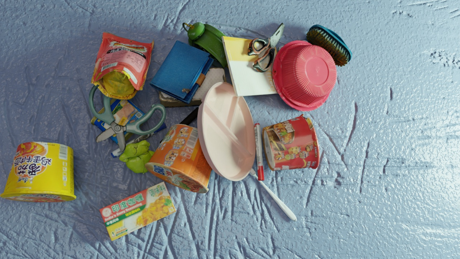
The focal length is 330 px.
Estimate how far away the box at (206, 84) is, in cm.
82.8
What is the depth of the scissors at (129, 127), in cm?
75.4
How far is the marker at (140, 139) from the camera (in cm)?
80.1
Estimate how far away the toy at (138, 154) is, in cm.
76.0
